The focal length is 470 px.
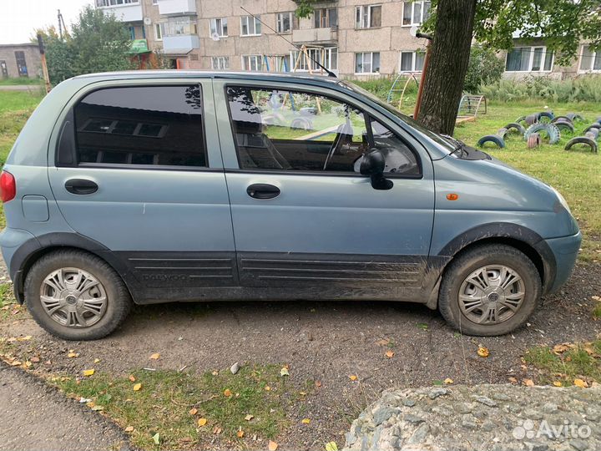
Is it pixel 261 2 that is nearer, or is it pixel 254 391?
pixel 254 391

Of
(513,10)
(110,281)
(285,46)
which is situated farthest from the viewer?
(285,46)

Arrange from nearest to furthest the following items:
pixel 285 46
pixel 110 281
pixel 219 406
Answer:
pixel 219 406 < pixel 110 281 < pixel 285 46

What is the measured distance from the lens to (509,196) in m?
3.40

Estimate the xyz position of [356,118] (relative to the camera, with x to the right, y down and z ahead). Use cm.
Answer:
(42, -80, 351)

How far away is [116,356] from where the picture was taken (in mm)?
3465

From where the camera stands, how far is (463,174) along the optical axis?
11.1 ft

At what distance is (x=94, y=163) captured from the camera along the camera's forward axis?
3379 millimetres

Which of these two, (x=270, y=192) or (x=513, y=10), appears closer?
(x=270, y=192)

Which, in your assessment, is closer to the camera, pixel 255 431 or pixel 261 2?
pixel 255 431

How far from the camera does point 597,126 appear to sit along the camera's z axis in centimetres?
1409

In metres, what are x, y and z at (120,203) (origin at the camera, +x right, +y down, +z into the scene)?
(-1.29, -0.16, 3.35)

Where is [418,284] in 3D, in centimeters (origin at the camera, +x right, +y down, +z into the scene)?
(90, 45, 356)

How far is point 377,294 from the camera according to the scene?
3611 millimetres

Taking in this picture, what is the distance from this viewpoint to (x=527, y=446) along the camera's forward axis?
206cm

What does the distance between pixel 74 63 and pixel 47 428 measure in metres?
42.2

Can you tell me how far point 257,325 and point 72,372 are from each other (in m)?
1.38

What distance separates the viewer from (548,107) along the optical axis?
2262cm

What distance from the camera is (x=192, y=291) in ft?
11.8

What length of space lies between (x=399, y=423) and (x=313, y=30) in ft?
121

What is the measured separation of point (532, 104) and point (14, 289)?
24.9 metres

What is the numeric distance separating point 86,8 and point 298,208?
4455 cm

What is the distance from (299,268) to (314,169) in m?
0.74
